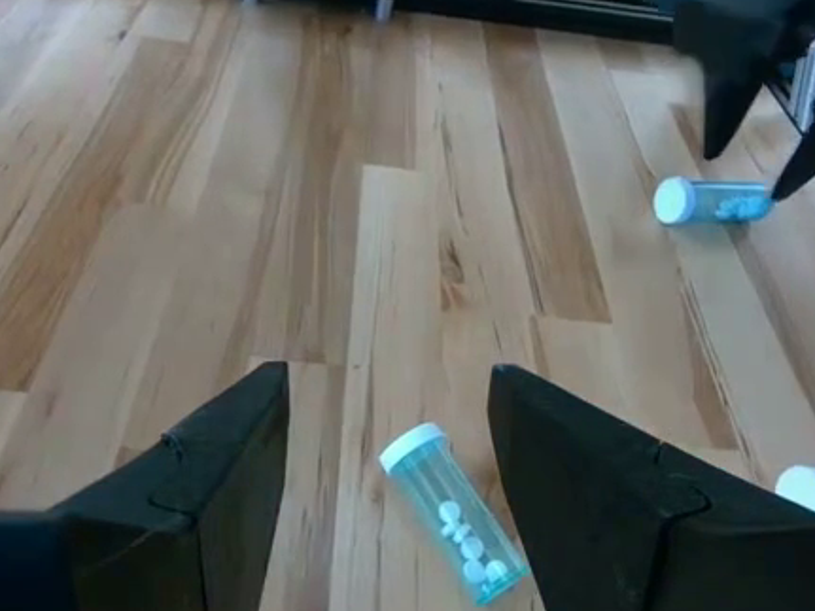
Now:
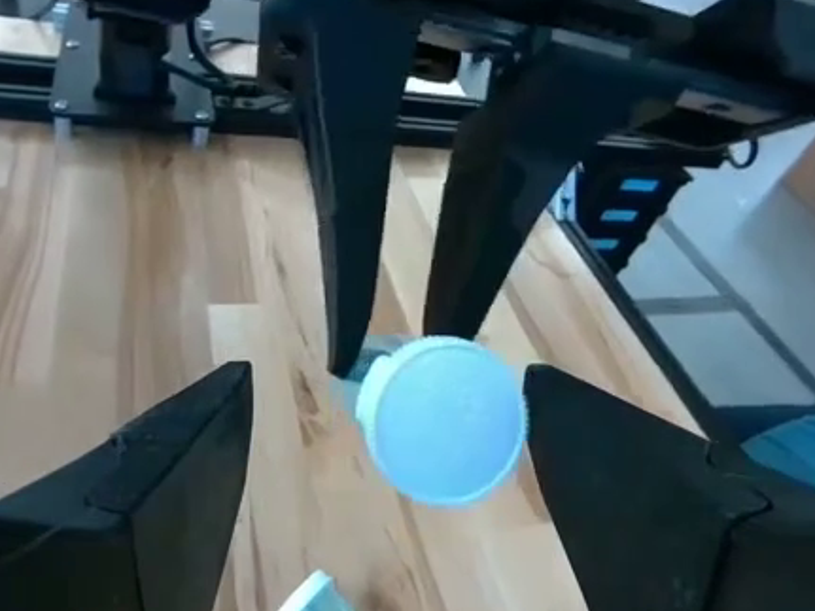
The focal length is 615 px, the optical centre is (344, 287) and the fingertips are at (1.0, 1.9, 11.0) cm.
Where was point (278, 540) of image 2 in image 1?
[395, 388]
